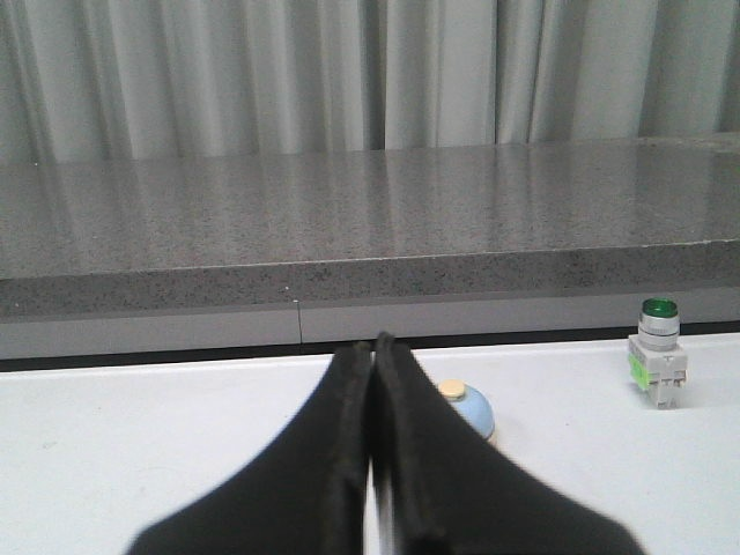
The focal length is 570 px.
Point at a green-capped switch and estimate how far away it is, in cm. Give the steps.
Position in the image: (658, 368)
Edges: (657, 298), (657, 406)
Span in pixels = 406 - 298 = 108 px
Actual span ≈ 8.4 cm
Distance from the camera = focal length · actual span / span in pixels = 570 · 8.4 / 108 = 44.3 cm
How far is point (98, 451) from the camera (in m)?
0.425
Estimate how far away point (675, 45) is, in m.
1.153
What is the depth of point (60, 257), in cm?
55.6
